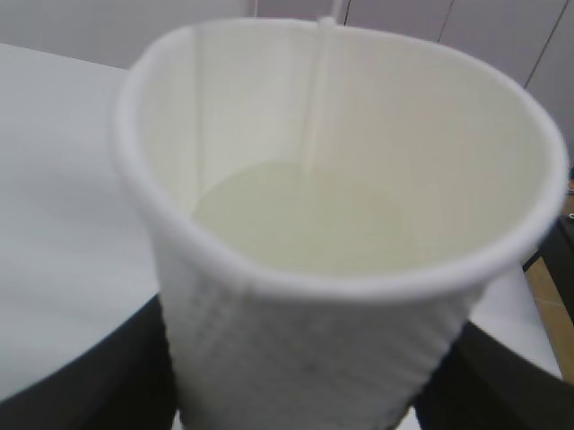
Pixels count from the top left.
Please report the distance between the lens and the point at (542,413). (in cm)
6.4 cm, roughly.
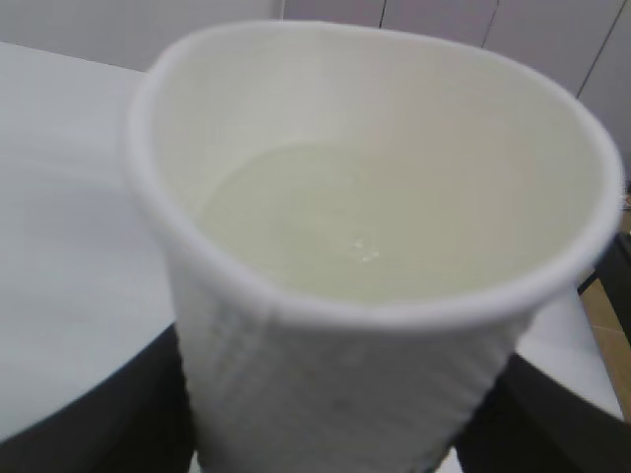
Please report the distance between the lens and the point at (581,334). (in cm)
29.7 cm, roughly.
